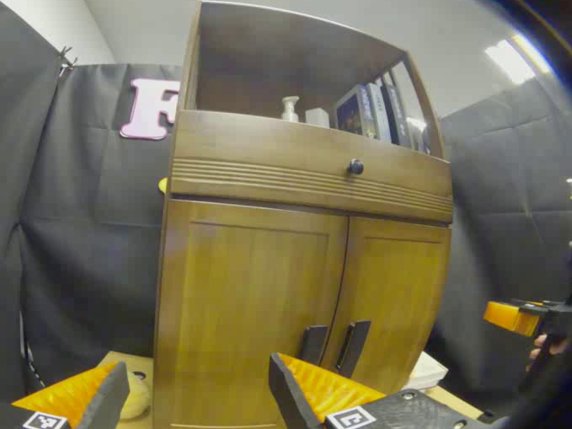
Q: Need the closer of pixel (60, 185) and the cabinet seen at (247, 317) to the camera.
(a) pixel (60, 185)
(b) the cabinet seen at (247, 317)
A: (b) the cabinet seen at (247, 317)
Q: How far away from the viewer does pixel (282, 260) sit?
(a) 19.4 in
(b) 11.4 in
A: (a) 19.4 in
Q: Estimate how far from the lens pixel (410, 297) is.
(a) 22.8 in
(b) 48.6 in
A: (a) 22.8 in
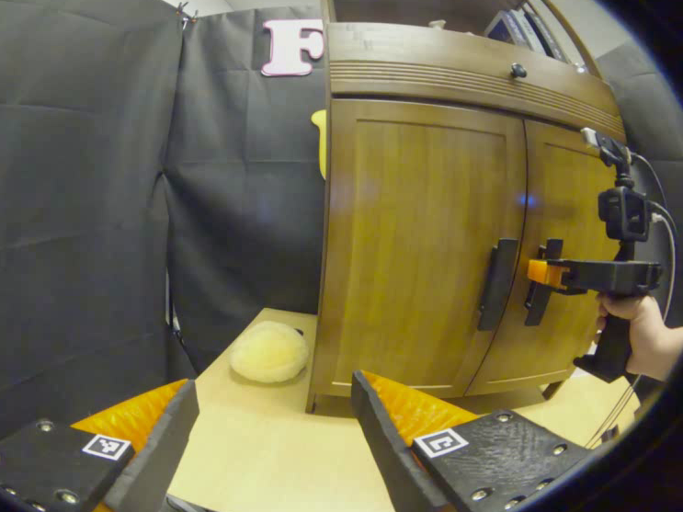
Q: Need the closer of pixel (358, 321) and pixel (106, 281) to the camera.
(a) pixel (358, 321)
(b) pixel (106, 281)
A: (a) pixel (358, 321)
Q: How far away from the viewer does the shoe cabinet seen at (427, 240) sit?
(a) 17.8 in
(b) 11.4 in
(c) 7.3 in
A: (a) 17.8 in
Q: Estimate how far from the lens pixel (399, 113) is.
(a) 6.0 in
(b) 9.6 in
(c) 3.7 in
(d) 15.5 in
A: (d) 15.5 in
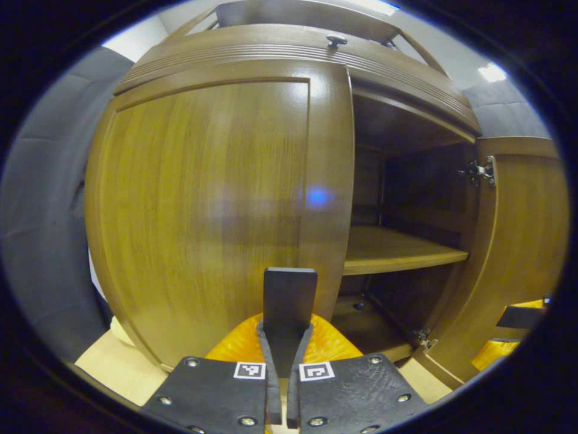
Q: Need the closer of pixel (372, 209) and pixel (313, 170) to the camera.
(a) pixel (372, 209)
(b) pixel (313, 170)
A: (b) pixel (313, 170)
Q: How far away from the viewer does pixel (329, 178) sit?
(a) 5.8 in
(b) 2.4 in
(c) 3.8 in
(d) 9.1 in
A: (a) 5.8 in
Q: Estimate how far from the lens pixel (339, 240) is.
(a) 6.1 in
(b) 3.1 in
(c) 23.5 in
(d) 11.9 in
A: (a) 6.1 in
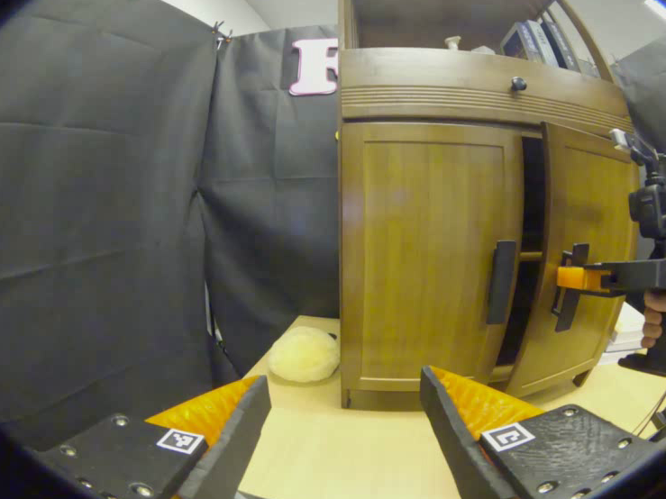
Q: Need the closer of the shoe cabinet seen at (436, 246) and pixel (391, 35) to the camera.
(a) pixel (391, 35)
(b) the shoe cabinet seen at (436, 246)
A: (b) the shoe cabinet seen at (436, 246)
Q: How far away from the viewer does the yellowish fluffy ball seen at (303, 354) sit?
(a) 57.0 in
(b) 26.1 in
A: (b) 26.1 in
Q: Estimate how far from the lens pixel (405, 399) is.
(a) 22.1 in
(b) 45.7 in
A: (a) 22.1 in
